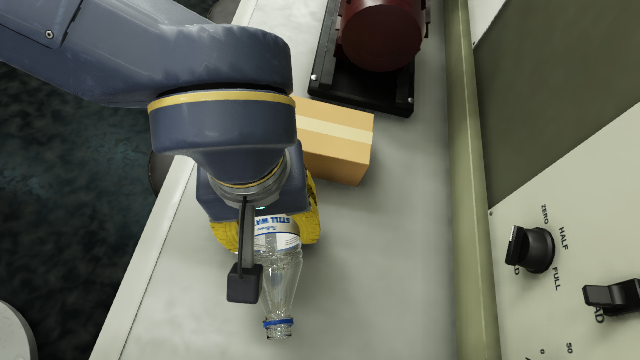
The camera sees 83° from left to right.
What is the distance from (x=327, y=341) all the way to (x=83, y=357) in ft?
3.169

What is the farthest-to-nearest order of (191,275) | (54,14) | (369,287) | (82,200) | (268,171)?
(82,200), (369,287), (191,275), (268,171), (54,14)

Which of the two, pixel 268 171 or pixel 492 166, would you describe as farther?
pixel 492 166

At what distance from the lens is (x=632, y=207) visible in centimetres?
26.4

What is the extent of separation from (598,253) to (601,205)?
3.8 centimetres

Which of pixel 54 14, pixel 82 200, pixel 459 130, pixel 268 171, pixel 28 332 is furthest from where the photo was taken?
pixel 82 200

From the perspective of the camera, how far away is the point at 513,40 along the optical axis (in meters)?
0.486

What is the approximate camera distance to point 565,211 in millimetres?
326

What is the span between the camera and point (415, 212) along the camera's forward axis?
0.506 m

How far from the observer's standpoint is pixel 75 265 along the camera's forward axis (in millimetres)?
1133

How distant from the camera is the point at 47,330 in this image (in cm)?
103.9

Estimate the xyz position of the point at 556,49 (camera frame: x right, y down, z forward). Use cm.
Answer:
(25.5, -14.1, 39.3)

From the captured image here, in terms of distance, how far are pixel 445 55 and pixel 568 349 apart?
0.533 meters

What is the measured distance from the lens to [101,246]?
1.173 meters

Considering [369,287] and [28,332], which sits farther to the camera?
[28,332]

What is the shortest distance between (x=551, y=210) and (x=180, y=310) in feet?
1.281

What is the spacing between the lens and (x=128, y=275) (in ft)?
1.370

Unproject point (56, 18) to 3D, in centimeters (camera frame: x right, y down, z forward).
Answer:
(-12.9, -7.9, 17.8)

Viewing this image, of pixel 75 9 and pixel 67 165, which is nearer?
pixel 75 9

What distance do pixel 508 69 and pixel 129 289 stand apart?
538mm

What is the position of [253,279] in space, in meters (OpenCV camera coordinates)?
(-0.049, 0.073, 0.268)

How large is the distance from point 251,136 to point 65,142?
1.443 m

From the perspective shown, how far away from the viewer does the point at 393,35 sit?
479mm
